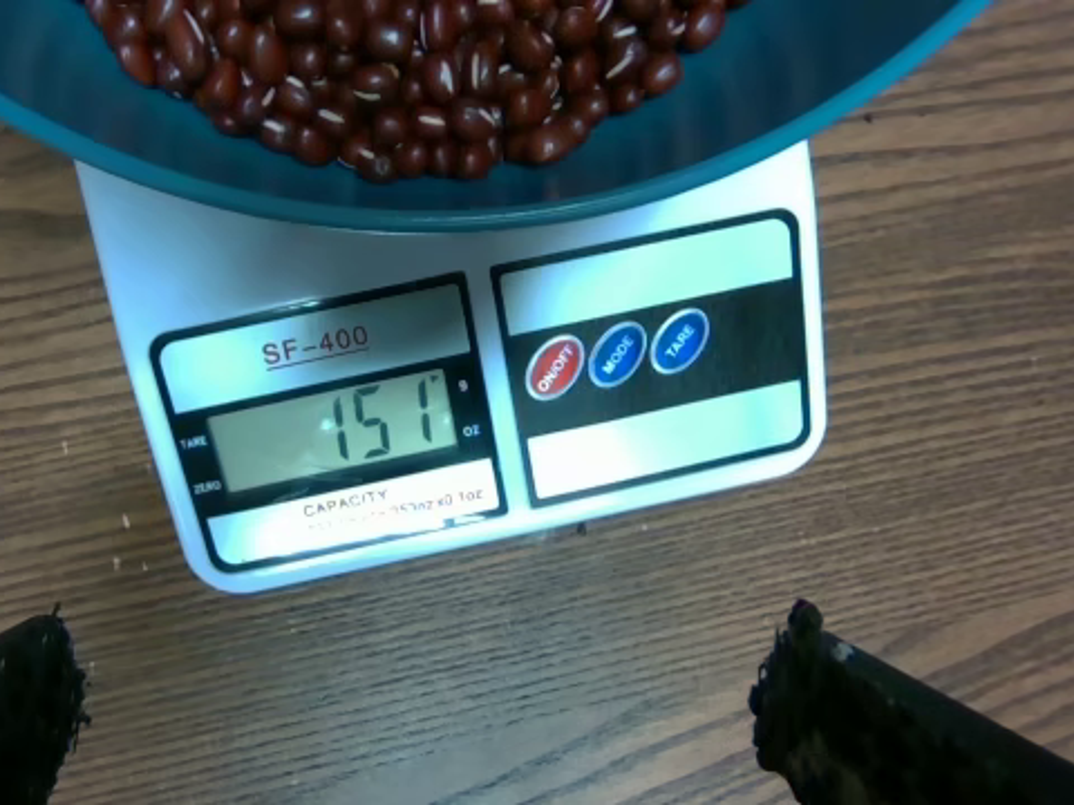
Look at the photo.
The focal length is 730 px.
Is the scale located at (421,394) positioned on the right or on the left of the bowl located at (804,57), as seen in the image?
left

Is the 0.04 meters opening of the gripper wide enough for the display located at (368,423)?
yes

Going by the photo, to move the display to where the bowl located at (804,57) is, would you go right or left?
right

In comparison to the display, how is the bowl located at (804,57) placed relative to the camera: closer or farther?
closer

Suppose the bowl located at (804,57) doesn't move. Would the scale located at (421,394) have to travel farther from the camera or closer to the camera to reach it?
closer

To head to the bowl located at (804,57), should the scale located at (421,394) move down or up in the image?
up

